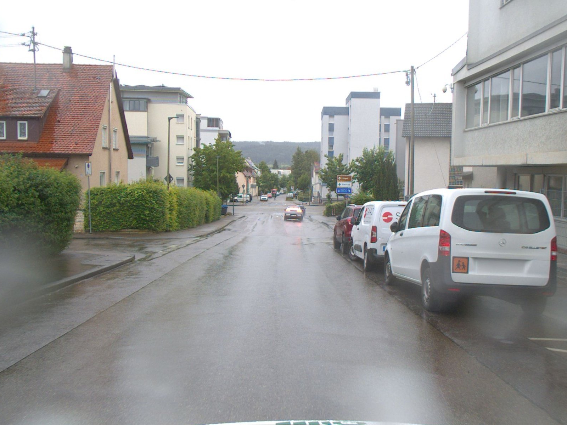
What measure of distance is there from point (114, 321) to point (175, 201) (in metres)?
25.3

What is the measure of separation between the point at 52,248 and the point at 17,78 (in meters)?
23.1

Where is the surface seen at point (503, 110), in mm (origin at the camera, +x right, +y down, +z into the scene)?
(8538, -3785, 22135)

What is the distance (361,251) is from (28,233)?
339 inches

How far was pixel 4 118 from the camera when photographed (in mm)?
30692

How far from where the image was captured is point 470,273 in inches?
333

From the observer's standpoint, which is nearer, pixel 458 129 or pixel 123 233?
pixel 458 129

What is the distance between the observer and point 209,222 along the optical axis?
47.9m

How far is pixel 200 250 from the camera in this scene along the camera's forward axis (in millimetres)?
20358

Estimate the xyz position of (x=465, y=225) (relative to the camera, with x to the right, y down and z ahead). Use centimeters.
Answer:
(271, 18, 850)

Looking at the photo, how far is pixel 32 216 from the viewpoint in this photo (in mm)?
13283

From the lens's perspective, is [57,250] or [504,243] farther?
[57,250]

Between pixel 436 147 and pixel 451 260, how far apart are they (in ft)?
135

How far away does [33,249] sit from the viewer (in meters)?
14.2

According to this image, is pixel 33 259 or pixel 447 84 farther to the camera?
pixel 447 84

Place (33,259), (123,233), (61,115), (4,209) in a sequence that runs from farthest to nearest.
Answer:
1. (61,115)
2. (123,233)
3. (33,259)
4. (4,209)

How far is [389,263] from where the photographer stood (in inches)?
497

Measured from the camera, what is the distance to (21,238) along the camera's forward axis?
13.3 meters

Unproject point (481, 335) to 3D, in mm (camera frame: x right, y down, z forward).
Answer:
(2891, 1714, 8320)

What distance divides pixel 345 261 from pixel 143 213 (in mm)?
17162

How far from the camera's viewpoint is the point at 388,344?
14.1 meters

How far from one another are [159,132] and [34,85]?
43.2m

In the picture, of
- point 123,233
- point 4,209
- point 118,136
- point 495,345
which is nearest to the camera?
point 495,345
